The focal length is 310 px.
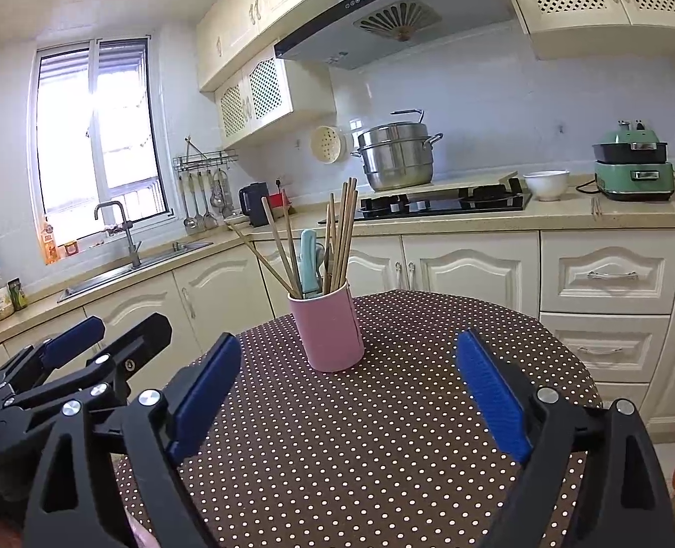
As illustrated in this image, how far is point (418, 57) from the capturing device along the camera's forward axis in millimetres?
1118

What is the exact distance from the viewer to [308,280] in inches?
16.69

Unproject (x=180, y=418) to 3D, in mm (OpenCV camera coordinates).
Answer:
(-41, 39, 67)

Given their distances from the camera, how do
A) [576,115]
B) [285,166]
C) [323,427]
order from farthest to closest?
[285,166] > [576,115] > [323,427]

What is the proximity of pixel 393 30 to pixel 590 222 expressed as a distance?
101.6 centimetres

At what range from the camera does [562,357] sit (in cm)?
28.2

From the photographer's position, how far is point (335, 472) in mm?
235

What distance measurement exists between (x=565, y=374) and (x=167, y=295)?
4.263 feet

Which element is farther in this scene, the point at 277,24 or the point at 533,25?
the point at 277,24

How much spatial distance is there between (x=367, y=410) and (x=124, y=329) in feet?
3.675

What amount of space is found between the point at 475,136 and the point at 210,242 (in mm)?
1303

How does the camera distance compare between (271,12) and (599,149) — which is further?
(271,12)

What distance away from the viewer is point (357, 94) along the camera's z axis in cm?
140.6

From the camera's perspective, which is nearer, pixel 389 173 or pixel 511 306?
pixel 511 306

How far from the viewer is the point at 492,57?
913 mm

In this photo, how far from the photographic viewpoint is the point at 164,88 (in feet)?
4.803

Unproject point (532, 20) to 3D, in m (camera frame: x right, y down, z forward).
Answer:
(0.593, -0.760, 0.540)

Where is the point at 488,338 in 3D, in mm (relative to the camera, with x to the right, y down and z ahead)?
(198, 89, 368)

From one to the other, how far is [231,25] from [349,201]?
163.8 centimetres

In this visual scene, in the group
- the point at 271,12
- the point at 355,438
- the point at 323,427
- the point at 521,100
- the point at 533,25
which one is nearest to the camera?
the point at 355,438

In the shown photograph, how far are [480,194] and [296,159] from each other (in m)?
1.269

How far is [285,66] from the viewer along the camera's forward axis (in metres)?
1.259

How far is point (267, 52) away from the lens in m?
1.286
